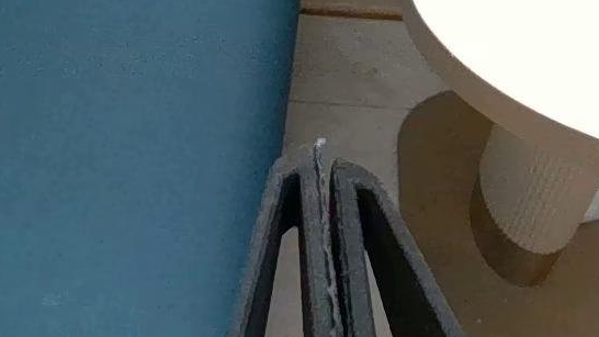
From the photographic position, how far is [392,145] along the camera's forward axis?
134.6 centimetres

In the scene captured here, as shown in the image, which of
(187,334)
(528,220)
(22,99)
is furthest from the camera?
(528,220)

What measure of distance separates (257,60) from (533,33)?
442 mm

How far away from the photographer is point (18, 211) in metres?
0.630

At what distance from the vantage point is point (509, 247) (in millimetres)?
1115

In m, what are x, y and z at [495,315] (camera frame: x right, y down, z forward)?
(0.298, 0.227, 1.100)

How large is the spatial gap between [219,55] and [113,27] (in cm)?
13.8

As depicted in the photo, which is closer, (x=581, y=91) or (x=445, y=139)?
(x=581, y=91)

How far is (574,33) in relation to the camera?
396mm

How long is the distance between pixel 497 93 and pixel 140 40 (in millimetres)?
545

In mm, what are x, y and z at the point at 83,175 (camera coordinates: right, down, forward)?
(-207, 7, 664)

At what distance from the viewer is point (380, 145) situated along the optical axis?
134.5 centimetres

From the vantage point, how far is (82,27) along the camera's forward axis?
32.51 inches

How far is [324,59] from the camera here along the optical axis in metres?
1.514

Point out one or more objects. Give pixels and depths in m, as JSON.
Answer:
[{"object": "bench seat", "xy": [10, 125], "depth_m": 0.707}]

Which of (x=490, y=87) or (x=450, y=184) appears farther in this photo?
(x=450, y=184)

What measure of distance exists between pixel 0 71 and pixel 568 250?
92.0 cm

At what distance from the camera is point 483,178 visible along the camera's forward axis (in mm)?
1168
